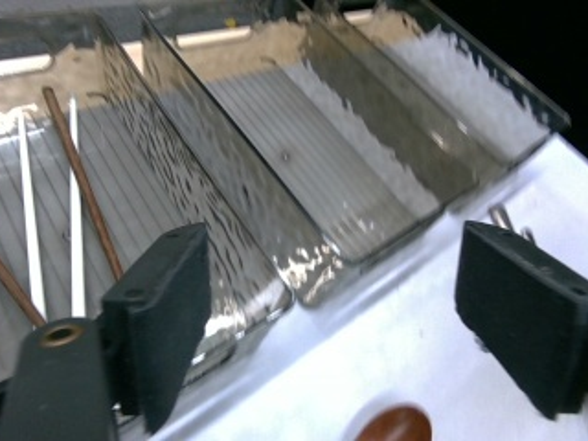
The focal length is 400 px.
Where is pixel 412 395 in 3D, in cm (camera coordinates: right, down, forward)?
(8.3, 12.3, 27.7)

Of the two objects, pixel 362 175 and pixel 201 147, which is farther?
pixel 362 175

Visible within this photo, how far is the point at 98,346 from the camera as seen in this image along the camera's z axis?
0.204ft

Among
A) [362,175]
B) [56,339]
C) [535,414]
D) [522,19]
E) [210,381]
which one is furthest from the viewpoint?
[522,19]

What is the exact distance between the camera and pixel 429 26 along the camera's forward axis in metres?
0.485

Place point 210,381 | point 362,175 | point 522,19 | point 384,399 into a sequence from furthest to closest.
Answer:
point 522,19 → point 362,175 → point 384,399 → point 210,381

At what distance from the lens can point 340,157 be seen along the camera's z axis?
1.269 feet

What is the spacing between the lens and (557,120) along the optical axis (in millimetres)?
415

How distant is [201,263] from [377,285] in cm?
24.8

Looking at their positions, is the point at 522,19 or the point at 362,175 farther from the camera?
the point at 522,19

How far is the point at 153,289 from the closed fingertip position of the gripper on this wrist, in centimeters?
5.7

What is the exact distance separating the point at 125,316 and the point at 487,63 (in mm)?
499

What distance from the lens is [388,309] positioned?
1.018 feet

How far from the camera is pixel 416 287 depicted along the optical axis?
0.330 metres

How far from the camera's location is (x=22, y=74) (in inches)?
11.68

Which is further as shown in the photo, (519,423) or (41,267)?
(519,423)

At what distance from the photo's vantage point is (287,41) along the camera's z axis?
0.418 metres

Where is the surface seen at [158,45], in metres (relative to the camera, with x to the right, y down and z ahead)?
(-0.102, -0.133, 0.303)

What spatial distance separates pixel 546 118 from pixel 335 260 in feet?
1.118

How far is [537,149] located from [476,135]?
0.340 ft

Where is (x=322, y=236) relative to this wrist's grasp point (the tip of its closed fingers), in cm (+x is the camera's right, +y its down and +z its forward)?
(0.5, 0.2, 12.3)

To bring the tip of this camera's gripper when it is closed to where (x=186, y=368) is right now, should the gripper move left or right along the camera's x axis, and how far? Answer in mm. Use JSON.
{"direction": "left", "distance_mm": 35}

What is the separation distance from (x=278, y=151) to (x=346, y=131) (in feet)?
0.256

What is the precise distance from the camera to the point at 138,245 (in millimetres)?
278

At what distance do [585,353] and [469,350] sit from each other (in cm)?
27.2

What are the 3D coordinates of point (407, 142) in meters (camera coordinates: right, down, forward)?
(0.099, -0.068, 0.347)

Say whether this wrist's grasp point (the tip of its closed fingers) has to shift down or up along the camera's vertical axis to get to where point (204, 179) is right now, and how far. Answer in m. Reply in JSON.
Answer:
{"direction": "up", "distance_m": 0.033}
